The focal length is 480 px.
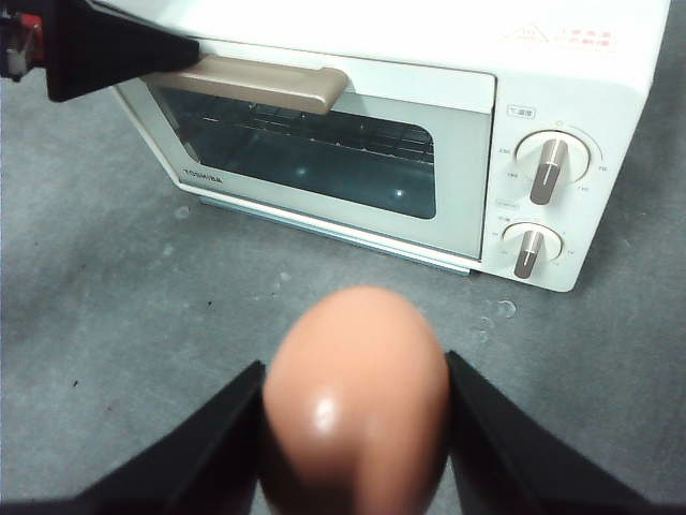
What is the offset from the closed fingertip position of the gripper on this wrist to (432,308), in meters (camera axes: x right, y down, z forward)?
(0.063, 0.012, 0.260)

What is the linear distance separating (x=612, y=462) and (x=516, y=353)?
0.288 feet

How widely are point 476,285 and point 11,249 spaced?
0.463 m

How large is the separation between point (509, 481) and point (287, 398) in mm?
42

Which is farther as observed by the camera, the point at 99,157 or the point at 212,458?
the point at 99,157

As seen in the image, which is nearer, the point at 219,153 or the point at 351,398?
the point at 351,398

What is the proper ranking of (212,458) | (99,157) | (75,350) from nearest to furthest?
(212,458), (75,350), (99,157)

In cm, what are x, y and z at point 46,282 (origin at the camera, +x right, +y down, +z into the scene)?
(-29.0, 2.5, 46.3)

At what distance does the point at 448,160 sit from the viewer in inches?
11.34

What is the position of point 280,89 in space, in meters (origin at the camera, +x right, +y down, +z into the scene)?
(-0.038, -0.089, 0.258)

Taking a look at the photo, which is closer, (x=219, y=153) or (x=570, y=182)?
(x=570, y=182)

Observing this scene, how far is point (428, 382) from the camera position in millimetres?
97

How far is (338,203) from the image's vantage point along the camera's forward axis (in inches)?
14.97

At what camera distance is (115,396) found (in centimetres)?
38.4

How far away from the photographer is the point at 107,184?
53.0 centimetres

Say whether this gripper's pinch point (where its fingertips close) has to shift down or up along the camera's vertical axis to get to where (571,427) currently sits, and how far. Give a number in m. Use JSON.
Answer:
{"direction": "down", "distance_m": 0.082}

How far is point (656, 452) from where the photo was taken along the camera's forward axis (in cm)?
30.1

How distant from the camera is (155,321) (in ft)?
1.371

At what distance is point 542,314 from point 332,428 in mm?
314

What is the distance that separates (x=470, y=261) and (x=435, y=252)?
0.027 metres

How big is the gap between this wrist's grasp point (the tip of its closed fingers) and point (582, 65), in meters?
0.174

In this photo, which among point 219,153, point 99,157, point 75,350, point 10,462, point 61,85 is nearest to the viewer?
point 61,85

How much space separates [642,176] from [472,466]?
0.418 metres

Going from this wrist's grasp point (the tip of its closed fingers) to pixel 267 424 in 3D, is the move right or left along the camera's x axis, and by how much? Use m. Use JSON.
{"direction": "left", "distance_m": 0.018}

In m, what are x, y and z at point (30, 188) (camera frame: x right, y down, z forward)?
(-0.361, -0.076, 0.546)

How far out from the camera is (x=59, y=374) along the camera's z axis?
1.322 feet

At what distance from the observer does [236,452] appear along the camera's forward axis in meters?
0.091
